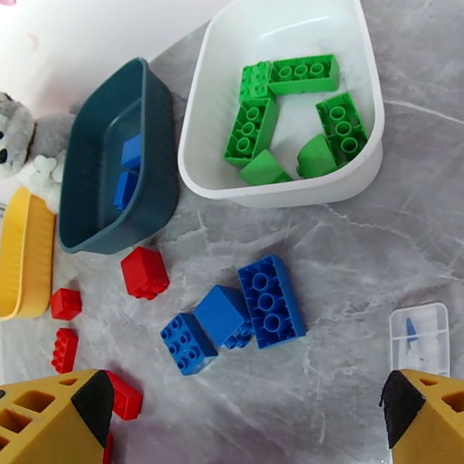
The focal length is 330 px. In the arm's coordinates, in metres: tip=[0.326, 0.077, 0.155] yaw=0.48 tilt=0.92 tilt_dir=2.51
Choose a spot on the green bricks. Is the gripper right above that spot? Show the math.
Green bricks: pixel (258, 131)
Where the gripper would land: (352, 356)
Error right in the picture ~ -0.056 m
Error up in the picture ~ 0.186 m
Picture right, in the arm's axes = (cos(yaw), sin(yaw)) = (cos(0.48), sin(0.48)) = (0.887, 0.462)
Picture up, in the arm's axes = (-sin(yaw), cos(yaw)) = (-0.462, 0.887)
Move = error right * picture right + error up * picture up = -0.056 * (0.887, 0.462) + 0.186 * (-0.462, 0.887) = (-0.136, 0.139) m
Target = tip + move = (0.326, 0.077) + (-0.136, 0.139) = (0.190, 0.216) m
Length of the move = sqrt((-0.136)**2 + 0.139**2) = 0.194 m
Lined up (within 0.02 m)? 0.194 >= 0.02, so no
